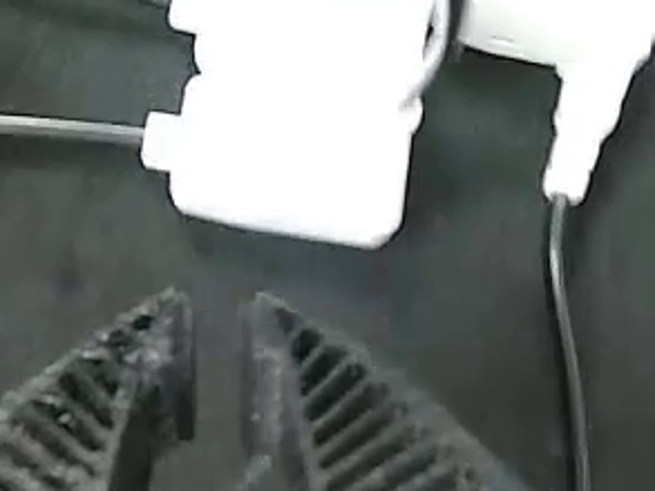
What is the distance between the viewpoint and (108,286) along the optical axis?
0.223 meters

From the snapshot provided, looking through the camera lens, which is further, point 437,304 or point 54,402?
point 437,304

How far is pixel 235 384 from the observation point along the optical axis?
22.2 cm

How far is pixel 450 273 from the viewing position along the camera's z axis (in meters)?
0.232

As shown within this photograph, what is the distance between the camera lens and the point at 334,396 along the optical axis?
0.380 feet

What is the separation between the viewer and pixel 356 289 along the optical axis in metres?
0.229

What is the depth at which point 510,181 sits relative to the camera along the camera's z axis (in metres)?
0.239

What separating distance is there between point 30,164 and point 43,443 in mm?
136

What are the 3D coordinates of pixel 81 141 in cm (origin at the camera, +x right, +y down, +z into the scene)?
(-5.6, -2.4, 23.0)

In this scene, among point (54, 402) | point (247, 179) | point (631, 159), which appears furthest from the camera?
point (631, 159)

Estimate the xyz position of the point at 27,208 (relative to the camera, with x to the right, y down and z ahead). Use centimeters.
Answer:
(-6.7, -0.8, 22.5)

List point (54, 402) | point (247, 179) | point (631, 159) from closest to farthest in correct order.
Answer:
point (54, 402), point (247, 179), point (631, 159)

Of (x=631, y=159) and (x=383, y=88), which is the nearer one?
(x=383, y=88)

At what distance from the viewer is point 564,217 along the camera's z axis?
0.781 ft

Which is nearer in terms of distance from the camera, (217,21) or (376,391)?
(376,391)

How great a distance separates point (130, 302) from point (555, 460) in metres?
0.099

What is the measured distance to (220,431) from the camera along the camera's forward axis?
220mm

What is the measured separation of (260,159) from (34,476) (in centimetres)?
12.0

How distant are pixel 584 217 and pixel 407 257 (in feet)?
0.141

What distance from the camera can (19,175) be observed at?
22.6cm

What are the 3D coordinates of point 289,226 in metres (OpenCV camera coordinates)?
(-0.008, -0.004, 0.215)

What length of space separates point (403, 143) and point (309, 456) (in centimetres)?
11.8

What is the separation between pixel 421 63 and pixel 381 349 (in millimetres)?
64
